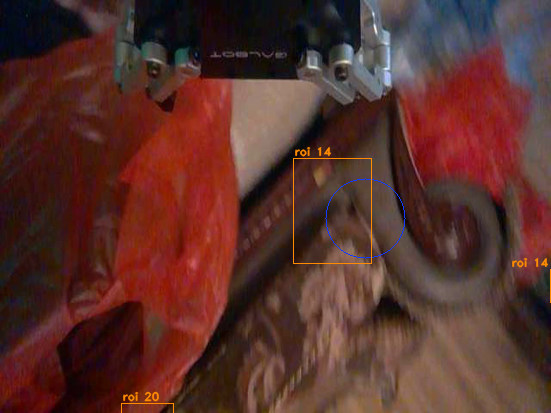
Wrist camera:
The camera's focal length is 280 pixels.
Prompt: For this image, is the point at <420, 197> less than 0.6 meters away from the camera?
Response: no

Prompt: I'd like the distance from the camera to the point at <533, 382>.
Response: 1.892 meters

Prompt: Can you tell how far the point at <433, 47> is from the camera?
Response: 0.886 meters

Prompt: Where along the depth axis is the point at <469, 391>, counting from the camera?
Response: 1.927 meters

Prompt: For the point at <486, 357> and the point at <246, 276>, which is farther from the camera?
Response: the point at <486, 357>

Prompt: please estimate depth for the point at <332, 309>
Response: 0.698 meters

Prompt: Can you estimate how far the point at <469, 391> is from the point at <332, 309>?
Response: 1.904 meters

